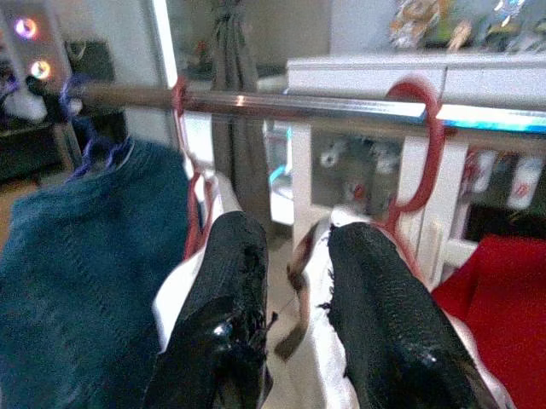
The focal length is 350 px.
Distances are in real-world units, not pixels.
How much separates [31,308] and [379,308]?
360mm

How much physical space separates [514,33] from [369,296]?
108.9 cm

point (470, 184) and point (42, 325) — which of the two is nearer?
point (42, 325)

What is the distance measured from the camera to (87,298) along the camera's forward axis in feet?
1.160

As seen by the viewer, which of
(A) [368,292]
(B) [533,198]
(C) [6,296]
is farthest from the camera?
(B) [533,198]

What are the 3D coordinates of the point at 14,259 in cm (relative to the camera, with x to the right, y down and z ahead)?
(-23.4, 5.4, 30.6)

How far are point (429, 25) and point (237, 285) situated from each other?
1.192m

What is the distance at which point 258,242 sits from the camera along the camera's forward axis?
8.4 cm

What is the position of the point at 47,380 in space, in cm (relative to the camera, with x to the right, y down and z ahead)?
(-21.7, 17.2, 32.5)

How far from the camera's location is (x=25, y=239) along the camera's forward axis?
31.1cm

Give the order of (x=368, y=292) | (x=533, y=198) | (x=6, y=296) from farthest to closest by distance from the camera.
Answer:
(x=533, y=198) → (x=6, y=296) → (x=368, y=292)

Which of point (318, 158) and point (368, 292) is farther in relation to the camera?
point (318, 158)

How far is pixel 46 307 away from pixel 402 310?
0.365 m

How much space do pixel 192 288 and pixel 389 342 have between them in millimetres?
39

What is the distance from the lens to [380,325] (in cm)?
6.4

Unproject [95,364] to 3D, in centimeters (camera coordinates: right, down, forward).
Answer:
(-18.5, 16.9, 35.1)

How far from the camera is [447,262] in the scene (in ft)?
2.723

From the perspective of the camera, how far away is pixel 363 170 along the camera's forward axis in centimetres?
98.0

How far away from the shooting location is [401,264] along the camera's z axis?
78 mm

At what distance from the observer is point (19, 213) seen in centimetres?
30.6

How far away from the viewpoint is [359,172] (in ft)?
3.250

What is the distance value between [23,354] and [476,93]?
78.7cm

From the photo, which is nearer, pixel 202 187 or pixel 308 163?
pixel 202 187
